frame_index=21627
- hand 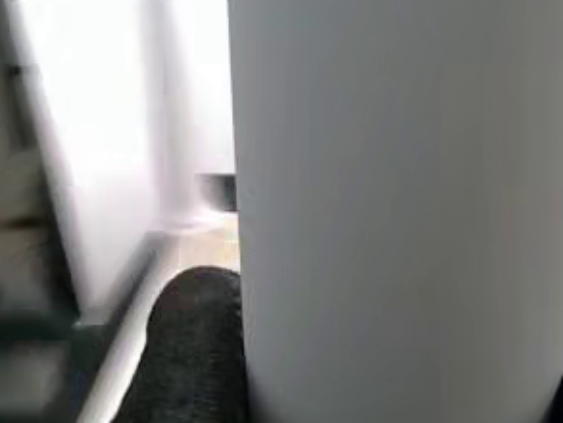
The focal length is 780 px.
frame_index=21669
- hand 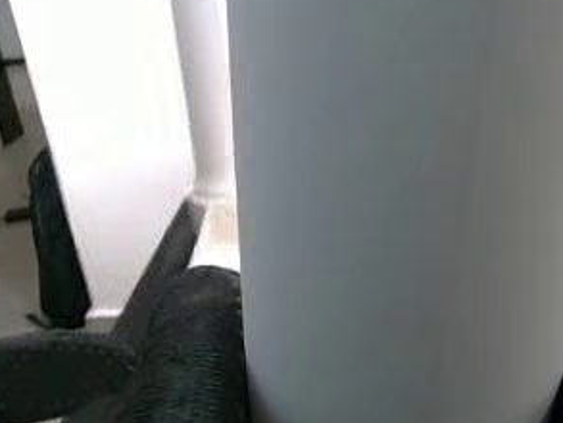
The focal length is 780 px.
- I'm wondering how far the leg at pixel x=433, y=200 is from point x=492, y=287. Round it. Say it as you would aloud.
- one centimetre
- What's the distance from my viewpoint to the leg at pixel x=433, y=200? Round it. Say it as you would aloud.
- six centimetres
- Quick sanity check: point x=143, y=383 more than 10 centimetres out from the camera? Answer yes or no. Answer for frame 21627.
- no
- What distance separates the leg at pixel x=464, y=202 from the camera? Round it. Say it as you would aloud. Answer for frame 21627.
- six centimetres
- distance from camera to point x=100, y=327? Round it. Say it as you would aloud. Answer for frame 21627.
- fifty-seven centimetres
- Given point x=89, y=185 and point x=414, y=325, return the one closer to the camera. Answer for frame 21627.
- point x=414, y=325
